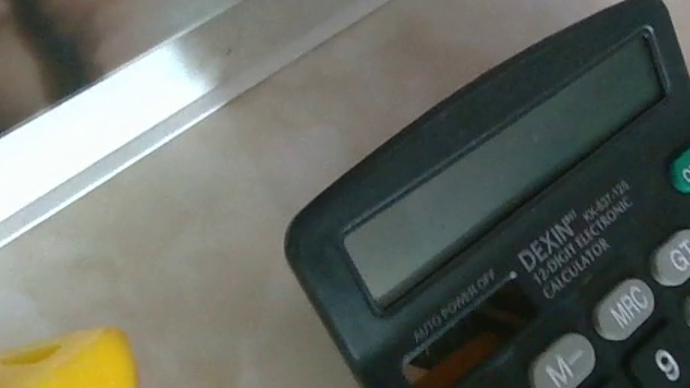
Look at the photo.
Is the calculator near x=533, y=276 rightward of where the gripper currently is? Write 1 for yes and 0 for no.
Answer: 1
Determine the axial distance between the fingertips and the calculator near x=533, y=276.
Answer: 38 millimeters.
